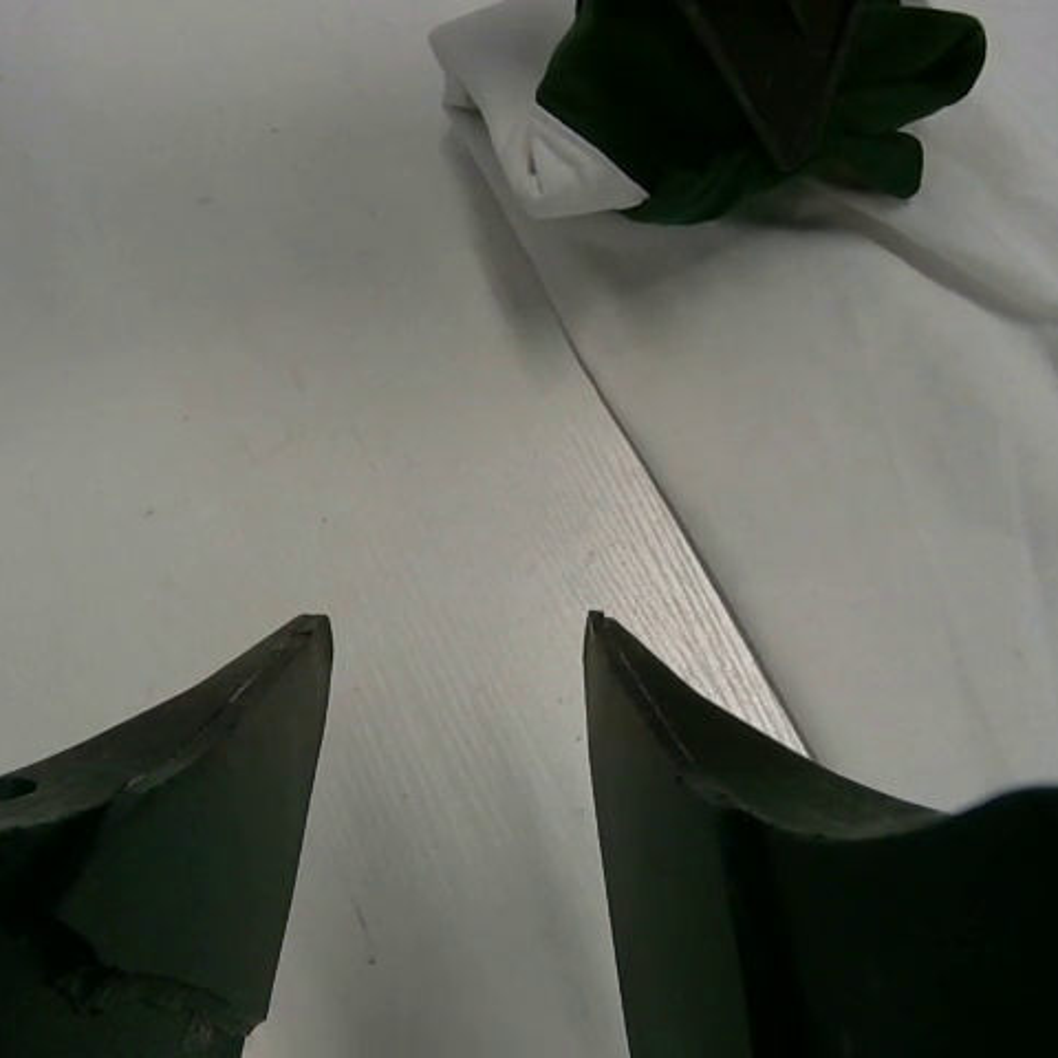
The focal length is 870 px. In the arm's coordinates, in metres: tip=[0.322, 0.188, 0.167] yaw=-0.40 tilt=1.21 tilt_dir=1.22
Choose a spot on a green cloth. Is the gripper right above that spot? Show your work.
Green cloth: pixel (631, 78)
Where the gripper would land: (528, 733)
Offset right in the picture ~ 0.039 m
Offset up in the picture ~ 0.183 m
Picture right, in the arm's axes = (cos(yaw), sin(yaw)) = (cos(-0.40), sin(-0.40)) = (0.921, -0.389)
Picture up, in the arm's axes = (-sin(yaw), cos(yaw)) = (0.389, 0.921)
Move = offset right * picture right + offset up * picture up = 0.039 * (0.921, -0.389) + 0.183 * (0.389, 0.921) = (0.107, 0.153) m
Goal = tip + move = (0.322, 0.188) + (0.107, 0.153) = (0.429, 0.341) m
Distance to move = sqrt(0.107**2 + 0.153**2) = 0.187 m
Lined up (within 0.02 m)? 0.187 >= 0.02, so no
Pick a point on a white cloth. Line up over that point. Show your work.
White cloth: pixel (911, 417)
Where the gripper would land: (528, 733)
Offset right in the picture ~ 0.136 m
Offset up in the picture ~ 0.108 m
Picture right, in the arm's axes = (cos(yaw), sin(yaw)) = (cos(-0.40), sin(-0.40)) = (0.921, -0.389)
Picture up, in the arm's axes = (-sin(yaw), cos(yaw)) = (0.389, 0.921)
Move = offset right * picture right + offset up * picture up = 0.136 * (0.921, -0.389) + 0.108 * (0.389, 0.921) = (0.167, 0.047) m
Goal = tip + move = (0.322, 0.188) + (0.167, 0.047) = (0.489, 0.235) m
Distance to move = sqrt(0.167**2 + 0.047**2) = 0.173 m
Lined up to begin with (within 0.02 m)? 0.173 >= 0.02, so no
